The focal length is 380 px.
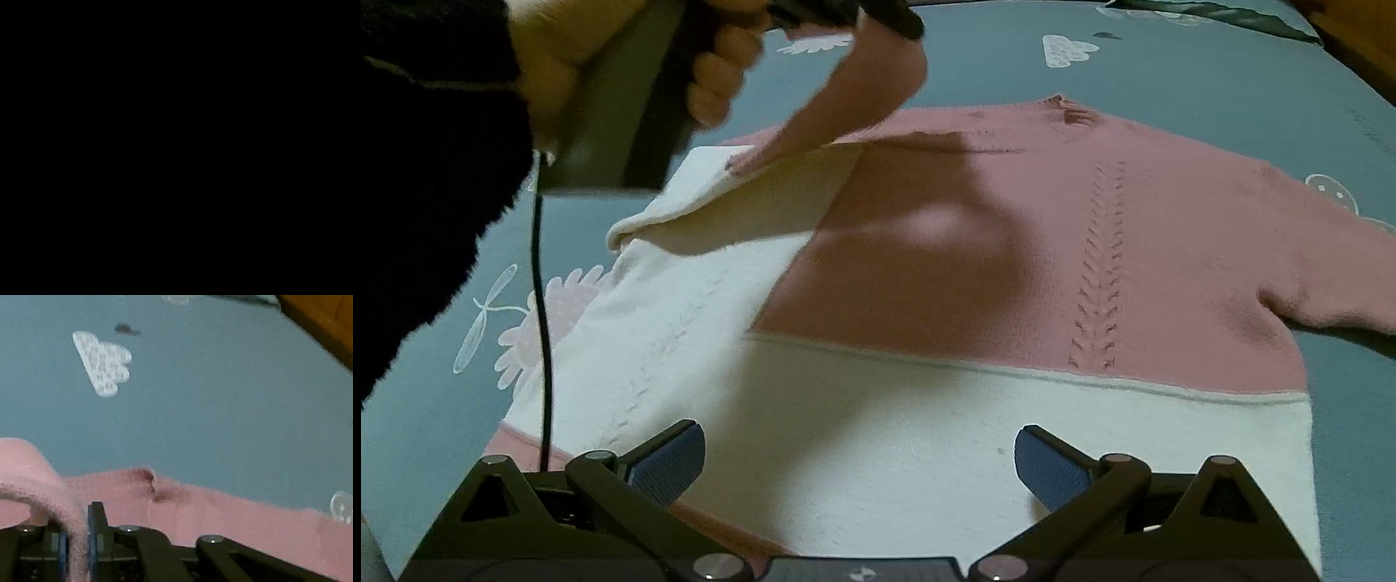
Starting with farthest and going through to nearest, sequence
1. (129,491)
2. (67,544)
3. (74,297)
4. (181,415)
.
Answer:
1. (74,297)
2. (181,415)
3. (129,491)
4. (67,544)

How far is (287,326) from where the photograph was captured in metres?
0.786

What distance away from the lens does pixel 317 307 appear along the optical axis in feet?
2.570

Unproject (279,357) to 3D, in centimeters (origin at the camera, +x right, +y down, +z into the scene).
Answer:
(18.2, -13.4, 63.4)

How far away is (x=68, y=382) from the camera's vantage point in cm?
38.7

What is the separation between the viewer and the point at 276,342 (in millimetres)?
684

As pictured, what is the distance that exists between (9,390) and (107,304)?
288 millimetres

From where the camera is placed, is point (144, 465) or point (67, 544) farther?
point (144, 465)

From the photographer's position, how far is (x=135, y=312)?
0.584 meters

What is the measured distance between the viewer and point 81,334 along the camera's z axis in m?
0.472

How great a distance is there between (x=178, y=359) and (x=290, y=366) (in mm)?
225

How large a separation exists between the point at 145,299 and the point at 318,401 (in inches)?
13.37

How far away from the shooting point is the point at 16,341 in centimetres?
41.7

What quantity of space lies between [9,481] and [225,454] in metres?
0.299

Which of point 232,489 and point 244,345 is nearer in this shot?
point 232,489

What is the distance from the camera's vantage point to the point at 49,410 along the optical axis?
0.345 metres

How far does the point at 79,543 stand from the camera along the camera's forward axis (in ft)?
0.357

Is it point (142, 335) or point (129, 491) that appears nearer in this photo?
point (129, 491)

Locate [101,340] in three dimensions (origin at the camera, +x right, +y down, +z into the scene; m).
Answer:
(-0.094, -0.126, 0.476)

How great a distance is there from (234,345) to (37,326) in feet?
1.019

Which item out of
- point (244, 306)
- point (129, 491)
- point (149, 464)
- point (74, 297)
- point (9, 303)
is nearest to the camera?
point (129, 491)

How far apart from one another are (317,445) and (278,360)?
0.203 m

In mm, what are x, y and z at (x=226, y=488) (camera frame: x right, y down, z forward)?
(47, 45, 348)
